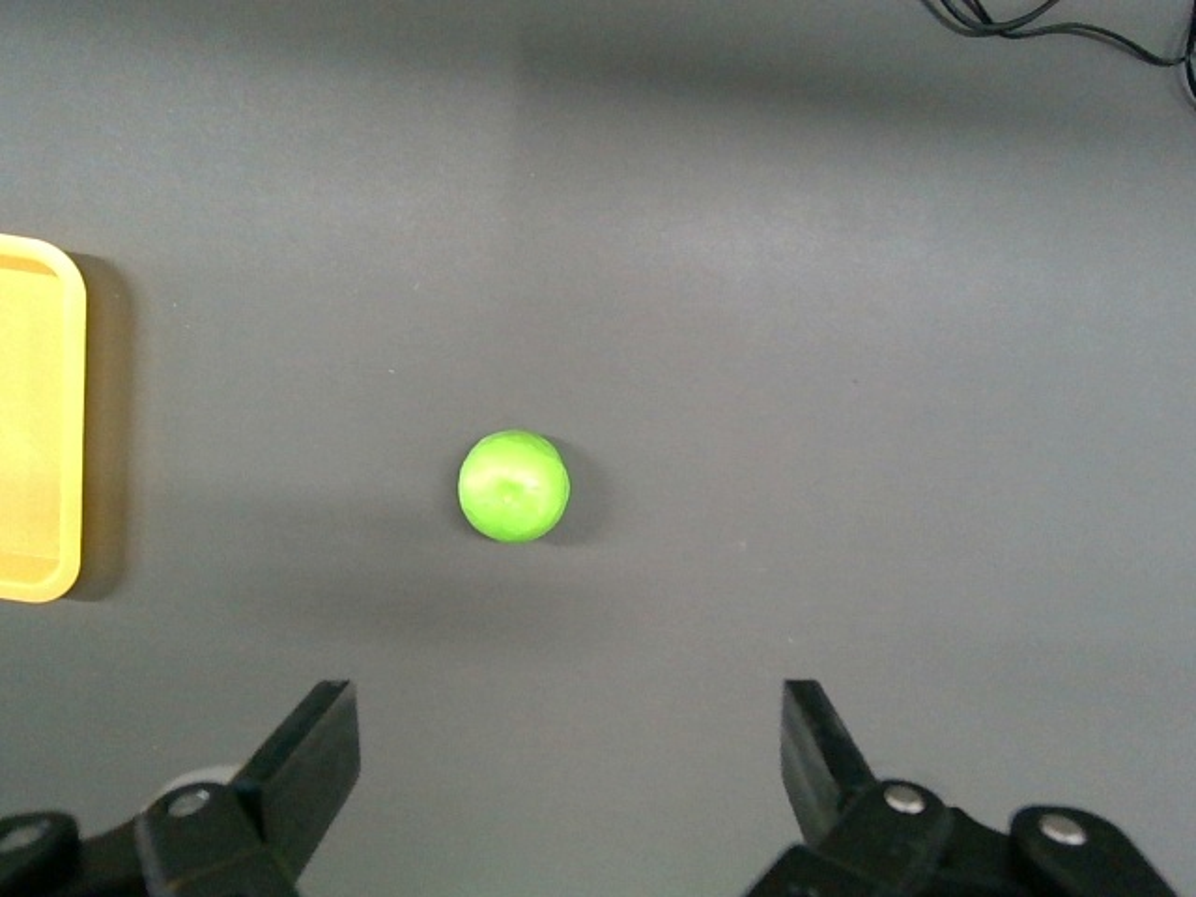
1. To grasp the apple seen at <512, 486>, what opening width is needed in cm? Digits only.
8
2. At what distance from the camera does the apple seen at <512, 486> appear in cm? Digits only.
48
